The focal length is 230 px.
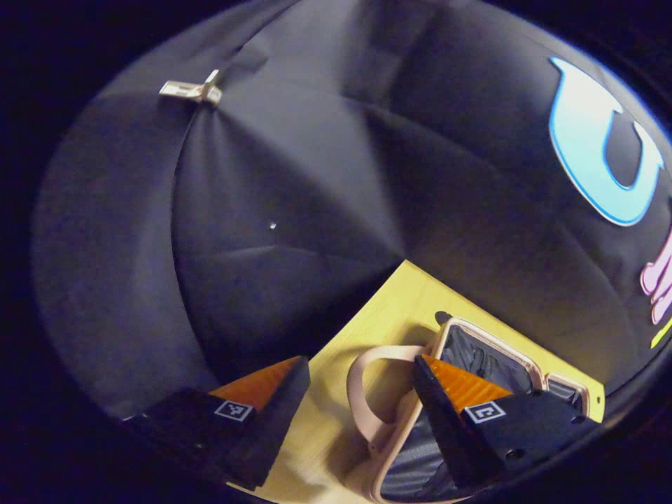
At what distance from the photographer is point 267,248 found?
0.444 m

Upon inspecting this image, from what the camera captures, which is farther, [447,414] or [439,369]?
[439,369]

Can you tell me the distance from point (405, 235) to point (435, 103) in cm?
29.1

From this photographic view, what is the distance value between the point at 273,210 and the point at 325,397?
347 millimetres

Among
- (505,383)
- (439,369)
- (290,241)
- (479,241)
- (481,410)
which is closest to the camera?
(481,410)

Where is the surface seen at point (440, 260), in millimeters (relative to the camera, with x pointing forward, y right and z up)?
(420, 212, -18)

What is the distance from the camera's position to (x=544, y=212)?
0.232 m

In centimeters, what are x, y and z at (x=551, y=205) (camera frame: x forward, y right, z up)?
(21.7, 32.8, 8.7)

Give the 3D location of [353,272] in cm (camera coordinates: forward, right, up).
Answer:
(49.2, 3.9, -5.2)

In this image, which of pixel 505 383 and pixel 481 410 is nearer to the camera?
pixel 481 410

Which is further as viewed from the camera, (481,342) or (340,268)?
(340,268)

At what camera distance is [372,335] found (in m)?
0.318

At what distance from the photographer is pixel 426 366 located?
119 millimetres

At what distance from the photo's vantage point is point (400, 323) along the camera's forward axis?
353 millimetres

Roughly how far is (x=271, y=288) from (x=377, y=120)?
41.5cm

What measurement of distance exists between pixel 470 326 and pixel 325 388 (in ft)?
0.720

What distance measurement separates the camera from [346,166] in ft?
1.178

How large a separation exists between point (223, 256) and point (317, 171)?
0.257 metres

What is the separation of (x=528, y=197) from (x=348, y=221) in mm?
328

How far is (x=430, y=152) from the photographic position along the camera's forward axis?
0.302 meters

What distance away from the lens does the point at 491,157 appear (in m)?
0.248

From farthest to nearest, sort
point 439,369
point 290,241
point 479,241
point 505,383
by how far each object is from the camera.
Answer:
point 290,241, point 479,241, point 505,383, point 439,369

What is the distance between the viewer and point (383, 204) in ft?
1.322
